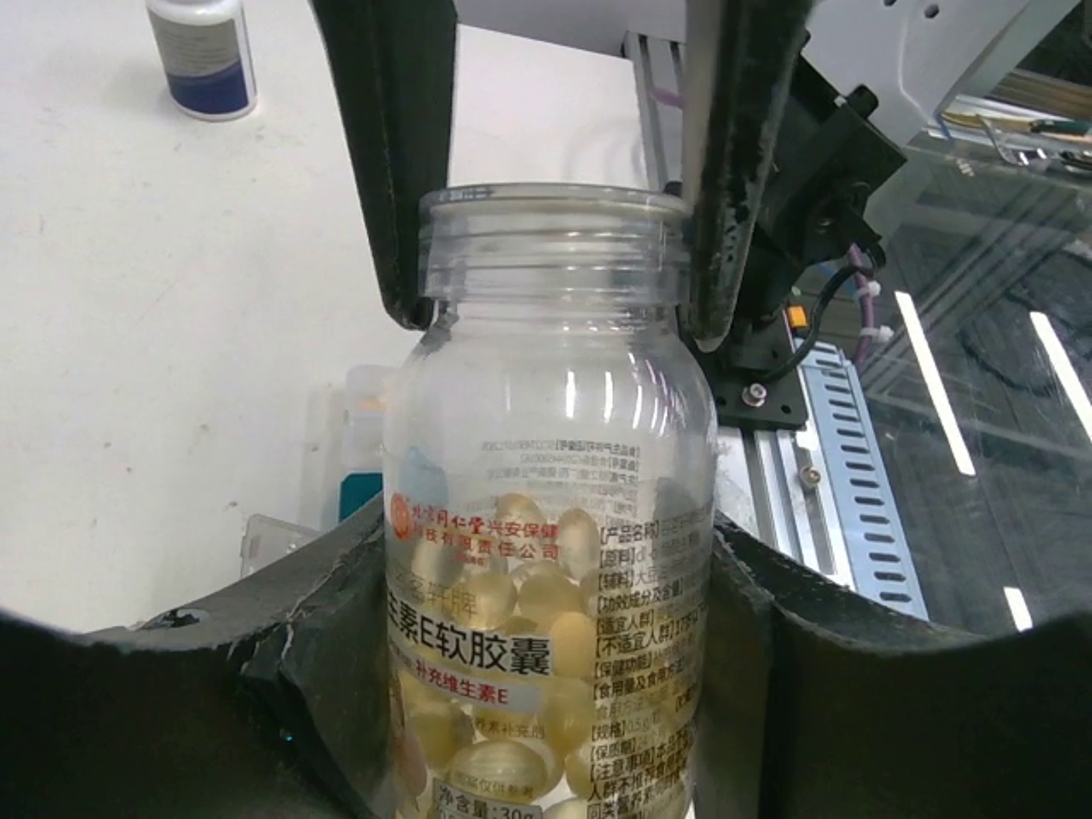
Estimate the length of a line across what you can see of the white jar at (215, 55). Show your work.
True size: about 4.9 cm
Edge pixels: (162, 64), (248, 50)
Size in the image = sqrt((248 - 162)^2 + (64 - 50)^2) = 87 px
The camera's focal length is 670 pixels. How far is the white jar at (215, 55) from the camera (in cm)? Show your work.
Depth = focal length * true size / size in the image = 670 * 4.9 / 87 = 37.7 cm
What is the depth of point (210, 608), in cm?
7.7
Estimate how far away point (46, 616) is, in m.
0.254
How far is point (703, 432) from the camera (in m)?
0.098
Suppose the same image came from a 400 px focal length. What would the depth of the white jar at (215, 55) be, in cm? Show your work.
Depth = focal length * true size / size in the image = 400 * 4.9 / 87 = 22.5 cm
